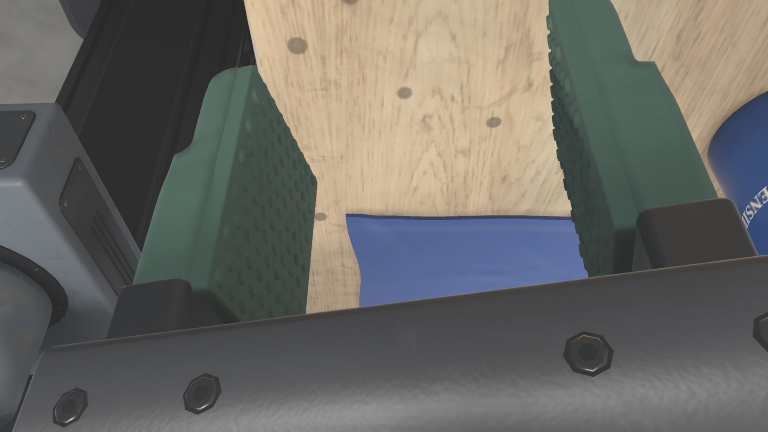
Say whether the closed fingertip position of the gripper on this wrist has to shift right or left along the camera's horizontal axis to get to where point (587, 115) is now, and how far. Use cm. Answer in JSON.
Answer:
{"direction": "right", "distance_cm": 2.4}

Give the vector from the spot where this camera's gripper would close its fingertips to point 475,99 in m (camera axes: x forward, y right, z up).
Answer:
(0.332, 0.063, 0.065)

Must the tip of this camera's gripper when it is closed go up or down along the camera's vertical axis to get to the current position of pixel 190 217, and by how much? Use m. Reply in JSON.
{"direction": "down", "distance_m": 0.024}

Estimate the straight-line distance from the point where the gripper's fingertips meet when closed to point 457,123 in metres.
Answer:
0.358

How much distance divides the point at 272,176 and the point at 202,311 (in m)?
0.035

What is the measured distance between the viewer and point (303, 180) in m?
0.136

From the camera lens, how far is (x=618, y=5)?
402 mm

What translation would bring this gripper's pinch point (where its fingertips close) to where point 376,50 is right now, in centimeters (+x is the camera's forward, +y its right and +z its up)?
(29.4, -1.2, 9.2)

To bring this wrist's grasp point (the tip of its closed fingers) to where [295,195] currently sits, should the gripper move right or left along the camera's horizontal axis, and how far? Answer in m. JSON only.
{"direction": "left", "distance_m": 0.026}

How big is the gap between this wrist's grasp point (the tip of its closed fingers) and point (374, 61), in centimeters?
31.3

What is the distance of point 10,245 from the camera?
43.5 centimetres

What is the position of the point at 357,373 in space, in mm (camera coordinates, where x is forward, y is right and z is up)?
(66, -3, -17)

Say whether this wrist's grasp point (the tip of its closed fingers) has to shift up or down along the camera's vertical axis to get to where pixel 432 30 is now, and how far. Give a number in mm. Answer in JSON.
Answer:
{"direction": "up", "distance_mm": 103}

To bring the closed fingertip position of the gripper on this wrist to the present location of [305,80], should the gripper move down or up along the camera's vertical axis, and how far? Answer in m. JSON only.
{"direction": "up", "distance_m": 0.075}

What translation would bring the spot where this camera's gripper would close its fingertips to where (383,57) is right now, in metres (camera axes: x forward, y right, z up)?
(0.299, -0.007, 0.089)

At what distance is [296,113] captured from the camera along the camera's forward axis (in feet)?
1.526

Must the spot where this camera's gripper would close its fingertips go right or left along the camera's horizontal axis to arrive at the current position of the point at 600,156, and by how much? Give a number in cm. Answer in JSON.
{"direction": "right", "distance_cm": 2.4}

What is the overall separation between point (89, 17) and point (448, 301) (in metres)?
1.242

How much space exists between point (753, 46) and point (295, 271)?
1.442 ft

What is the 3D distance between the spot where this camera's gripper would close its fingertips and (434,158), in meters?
0.383
